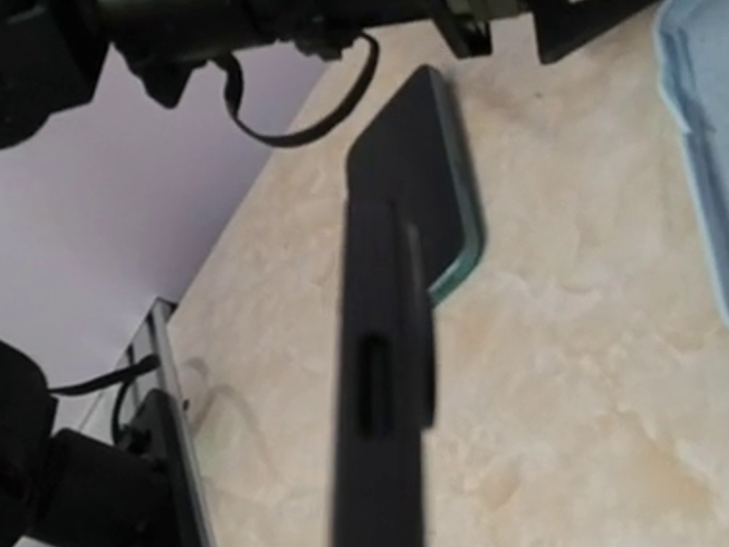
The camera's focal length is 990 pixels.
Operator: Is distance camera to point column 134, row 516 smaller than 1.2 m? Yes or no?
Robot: Yes
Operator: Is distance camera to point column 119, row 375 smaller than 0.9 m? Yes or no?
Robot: Yes
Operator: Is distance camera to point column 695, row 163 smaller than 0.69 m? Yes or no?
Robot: Yes
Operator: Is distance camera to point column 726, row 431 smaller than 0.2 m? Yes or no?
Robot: No
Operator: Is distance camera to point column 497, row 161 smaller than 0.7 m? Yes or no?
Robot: Yes
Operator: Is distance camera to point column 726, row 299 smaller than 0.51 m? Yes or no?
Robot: Yes
